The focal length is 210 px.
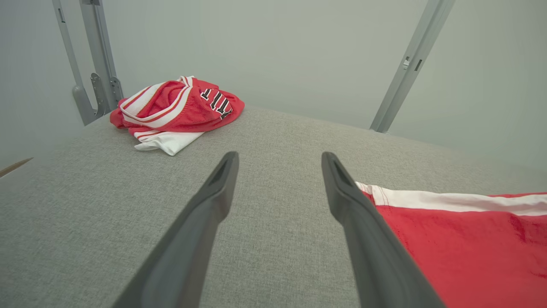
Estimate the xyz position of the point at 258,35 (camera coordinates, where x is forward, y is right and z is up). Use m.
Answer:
(0.638, -0.043, 0.342)

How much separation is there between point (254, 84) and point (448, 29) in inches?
23.59

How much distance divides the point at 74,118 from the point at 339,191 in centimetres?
86.4

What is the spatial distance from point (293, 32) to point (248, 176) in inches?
20.98

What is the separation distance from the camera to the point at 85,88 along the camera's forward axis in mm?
670

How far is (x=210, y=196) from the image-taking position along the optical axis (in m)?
0.078

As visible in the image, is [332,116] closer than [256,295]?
No

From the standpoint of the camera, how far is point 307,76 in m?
0.689

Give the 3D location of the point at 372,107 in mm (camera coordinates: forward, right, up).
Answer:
(723, 347, 137)

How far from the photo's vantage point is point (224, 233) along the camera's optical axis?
0.651ft

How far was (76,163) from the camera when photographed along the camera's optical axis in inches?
9.57

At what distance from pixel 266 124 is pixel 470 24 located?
0.678 m

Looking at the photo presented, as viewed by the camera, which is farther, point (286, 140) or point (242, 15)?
point (242, 15)

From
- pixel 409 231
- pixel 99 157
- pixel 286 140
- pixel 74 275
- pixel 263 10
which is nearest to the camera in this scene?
pixel 74 275

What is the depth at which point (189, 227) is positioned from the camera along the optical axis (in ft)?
0.219

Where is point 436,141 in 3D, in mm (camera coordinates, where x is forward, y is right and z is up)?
(770, 613, 20)

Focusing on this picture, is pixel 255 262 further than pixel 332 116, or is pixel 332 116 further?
pixel 332 116

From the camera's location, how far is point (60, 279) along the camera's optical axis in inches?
5.84

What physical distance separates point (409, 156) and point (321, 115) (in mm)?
412

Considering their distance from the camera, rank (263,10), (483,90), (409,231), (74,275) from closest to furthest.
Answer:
1. (74,275)
2. (409,231)
3. (263,10)
4. (483,90)

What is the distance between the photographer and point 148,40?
678 mm

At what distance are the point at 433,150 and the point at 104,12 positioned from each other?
0.998 m

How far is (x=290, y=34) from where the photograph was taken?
62.8 centimetres
